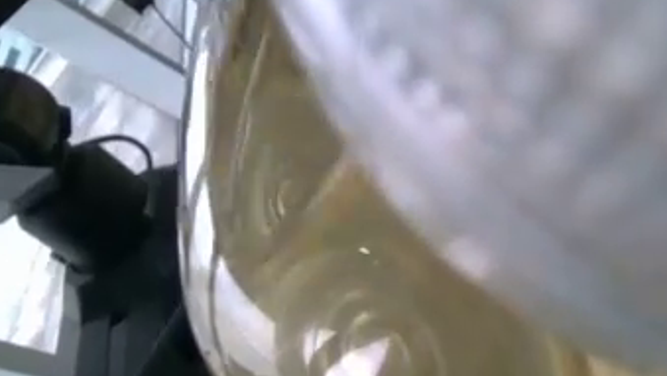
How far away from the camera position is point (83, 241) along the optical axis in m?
0.494

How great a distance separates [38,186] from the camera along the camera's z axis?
1.503 feet

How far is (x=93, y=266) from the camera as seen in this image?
506 mm

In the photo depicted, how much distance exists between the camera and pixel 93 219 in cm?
49.1

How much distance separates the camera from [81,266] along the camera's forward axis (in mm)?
510

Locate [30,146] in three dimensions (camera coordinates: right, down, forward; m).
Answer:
(-0.200, -0.027, 0.450)

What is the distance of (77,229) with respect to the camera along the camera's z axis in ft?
1.605

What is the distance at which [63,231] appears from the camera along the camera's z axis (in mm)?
487

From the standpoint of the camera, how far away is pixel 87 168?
1.608 ft

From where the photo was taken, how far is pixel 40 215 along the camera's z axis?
0.477 meters
